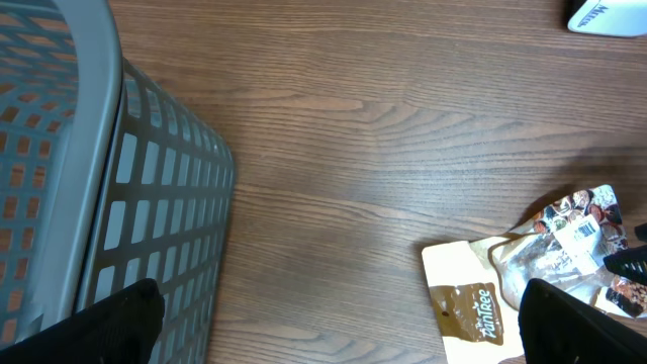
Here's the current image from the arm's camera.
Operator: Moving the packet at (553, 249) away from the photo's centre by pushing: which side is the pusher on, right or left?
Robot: left
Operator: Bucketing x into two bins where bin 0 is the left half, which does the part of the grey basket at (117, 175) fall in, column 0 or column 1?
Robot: column 0
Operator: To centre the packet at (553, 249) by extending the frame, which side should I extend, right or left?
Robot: right
